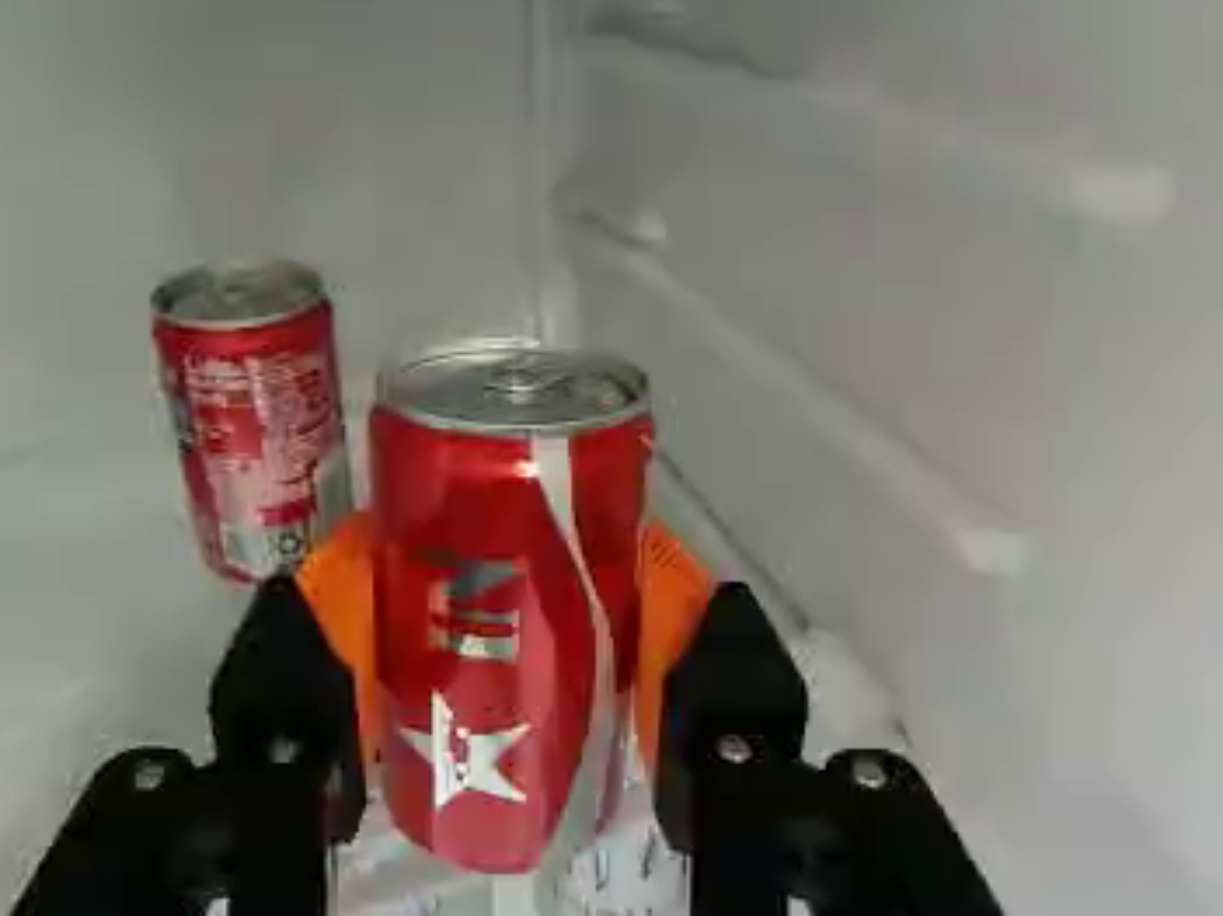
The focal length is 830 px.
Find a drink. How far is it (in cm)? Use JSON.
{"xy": [249, 336], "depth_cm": 25.2}
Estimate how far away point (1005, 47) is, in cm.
17.7
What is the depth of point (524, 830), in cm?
16.6
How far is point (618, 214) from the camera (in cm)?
36.0
